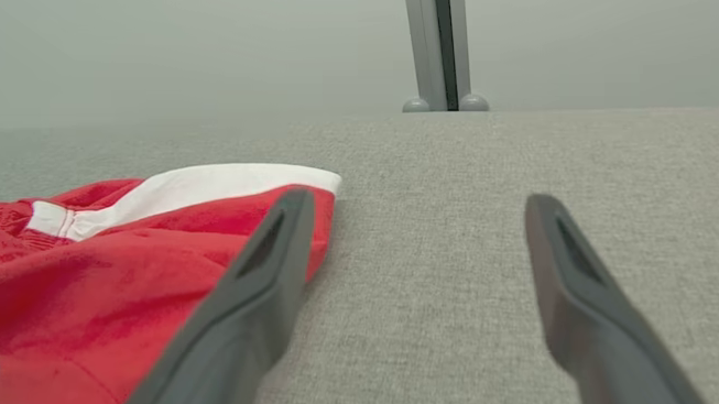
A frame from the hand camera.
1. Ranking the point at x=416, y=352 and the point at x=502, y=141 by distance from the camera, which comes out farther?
Of the point at x=416, y=352 and the point at x=502, y=141, the one farther from the camera is the point at x=502, y=141.
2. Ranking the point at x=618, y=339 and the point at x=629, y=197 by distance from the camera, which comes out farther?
Of the point at x=618, y=339 and the point at x=629, y=197, the one farther from the camera is the point at x=629, y=197.
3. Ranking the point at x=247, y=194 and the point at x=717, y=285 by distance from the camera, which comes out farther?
Of the point at x=247, y=194 and the point at x=717, y=285, the one farther from the camera is the point at x=247, y=194.
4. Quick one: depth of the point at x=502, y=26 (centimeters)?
Measured from the camera, the point at x=502, y=26 is 63.3 centimeters away.
